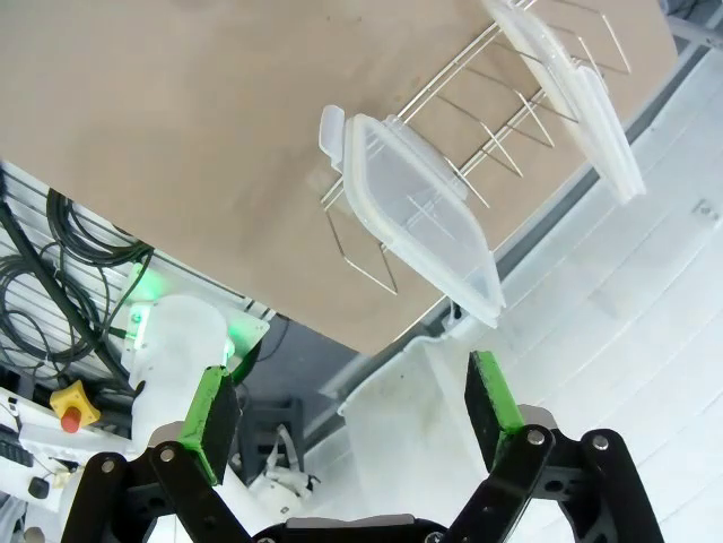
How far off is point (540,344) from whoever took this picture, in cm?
141.2
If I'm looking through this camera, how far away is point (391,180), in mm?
318
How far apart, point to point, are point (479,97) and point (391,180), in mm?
142
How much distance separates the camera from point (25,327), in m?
0.397
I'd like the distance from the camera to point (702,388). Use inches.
34.7
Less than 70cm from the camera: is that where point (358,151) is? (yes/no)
yes
